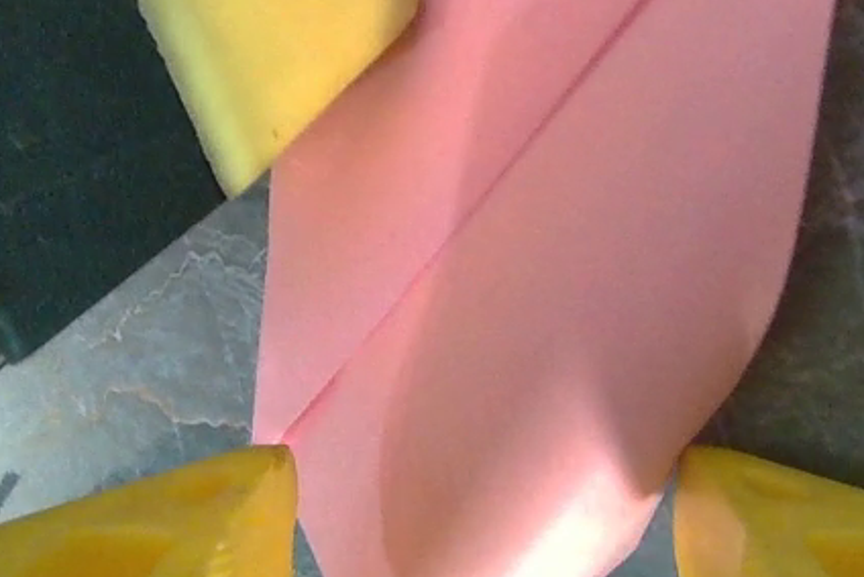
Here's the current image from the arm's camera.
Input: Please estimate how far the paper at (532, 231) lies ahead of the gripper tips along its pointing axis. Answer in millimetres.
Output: 21 millimetres
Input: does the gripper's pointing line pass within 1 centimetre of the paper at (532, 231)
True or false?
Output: false
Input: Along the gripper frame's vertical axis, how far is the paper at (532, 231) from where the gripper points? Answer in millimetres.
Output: up 22 millimetres
